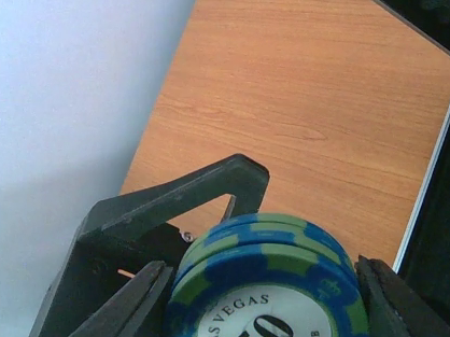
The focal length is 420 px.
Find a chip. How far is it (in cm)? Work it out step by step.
Position in the image: (265, 316)
Edge pixels: (165, 317), (366, 317)
Apparent span = 366 - 165 = 201 px
True span ≈ 3.7 cm
Depth = focal length · true span / apparent span = 420 · 3.7 / 201 = 7.7 cm
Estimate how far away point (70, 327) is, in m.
0.148
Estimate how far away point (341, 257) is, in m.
0.082
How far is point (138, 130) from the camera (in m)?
0.704
